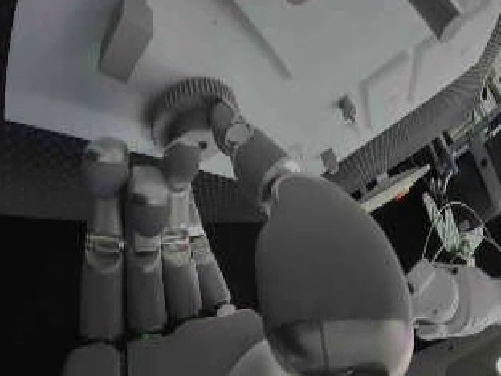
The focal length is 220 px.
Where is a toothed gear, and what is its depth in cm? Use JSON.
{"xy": [187, 95], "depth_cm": 11.2}
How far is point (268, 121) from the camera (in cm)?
17.7
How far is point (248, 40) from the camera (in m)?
0.11
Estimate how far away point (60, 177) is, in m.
0.14
